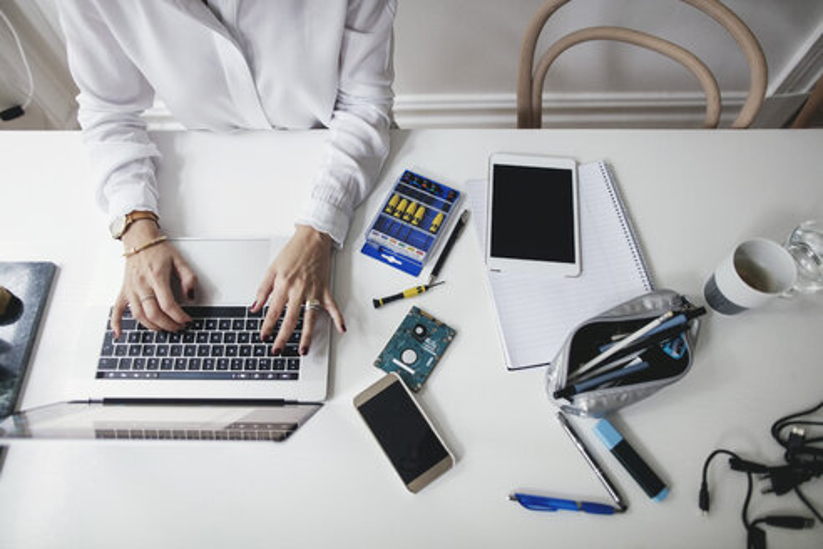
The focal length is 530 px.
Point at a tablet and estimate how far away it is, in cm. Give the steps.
Location: (532, 215)
Endpoints: (526, 156), (542, 273)
Apparent size = √((542 - 526)² + (273 - 156)²) = 118 px
Physical size ≈ 17.7 cm
Depth = focal length · physical size / apparent size = 530 · 17.7 / 118 = 79.5 cm
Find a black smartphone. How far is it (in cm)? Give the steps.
Location: (403, 432)
Endpoints: (373, 384), (434, 479)
Apparent size = √((434 - 373)² + (479 - 384)²) = 113 px
Physical size ≈ 14.5 cm
Depth = focal length · physical size / apparent size = 530 · 14.5 / 113 = 68.0 cm
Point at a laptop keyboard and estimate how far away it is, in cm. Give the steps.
Location: (201, 348)
Endpoints: (101, 352), (298, 345)
Apparent size = √((298 - 101)² + (352 - 345)²) = 197 px
Physical size ≈ 26.9 cm
Depth = focal length · physical size / apparent size = 530 · 26.9 / 197 = 72.4 cm
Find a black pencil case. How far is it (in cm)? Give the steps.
Location: (628, 380)
Endpoints: (549, 399), (696, 310)
Apparent size = √((696 - 549)² + (399 - 310)²) = 172 px
Physical size ≈ 20.9 cm
Depth = focal length · physical size / apparent size = 530 · 20.9 / 172 = 64.4 cm
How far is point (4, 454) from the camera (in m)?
0.690
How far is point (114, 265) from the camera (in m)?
0.791
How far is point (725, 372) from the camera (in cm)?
70.6
